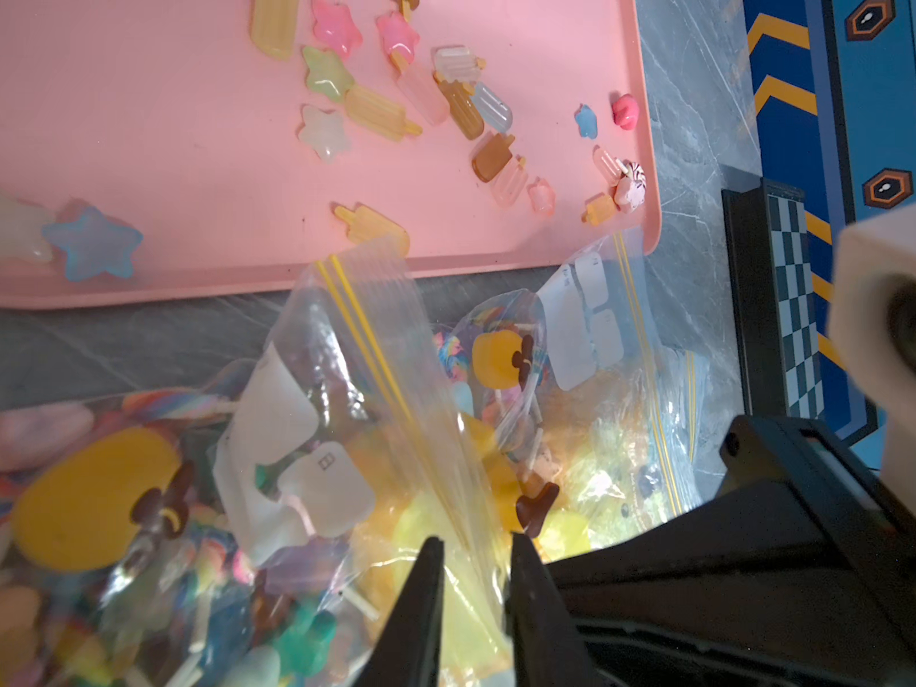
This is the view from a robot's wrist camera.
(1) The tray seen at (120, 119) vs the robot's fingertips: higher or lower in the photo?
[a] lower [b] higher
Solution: [b] higher
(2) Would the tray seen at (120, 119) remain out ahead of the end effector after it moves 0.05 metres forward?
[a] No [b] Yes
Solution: [b] Yes
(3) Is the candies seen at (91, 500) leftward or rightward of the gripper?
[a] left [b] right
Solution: [a] left
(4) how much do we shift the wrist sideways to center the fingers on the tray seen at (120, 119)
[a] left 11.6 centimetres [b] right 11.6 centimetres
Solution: [a] left 11.6 centimetres
